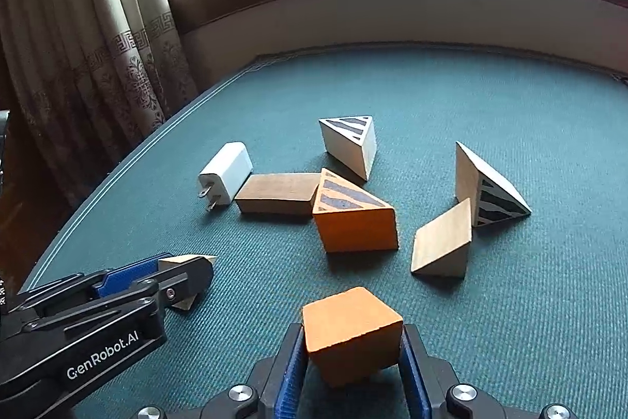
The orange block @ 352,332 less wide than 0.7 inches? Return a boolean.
False
